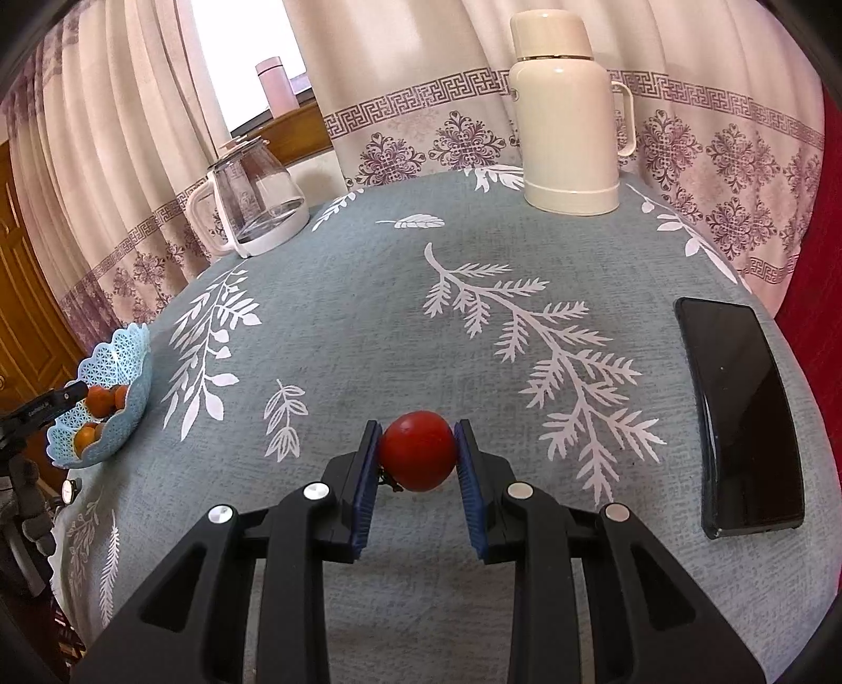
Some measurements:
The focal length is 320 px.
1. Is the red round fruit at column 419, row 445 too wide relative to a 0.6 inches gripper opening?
Yep
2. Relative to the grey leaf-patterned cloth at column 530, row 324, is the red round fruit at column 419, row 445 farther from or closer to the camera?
closer
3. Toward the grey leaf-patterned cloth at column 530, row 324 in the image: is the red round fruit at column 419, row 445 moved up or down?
up
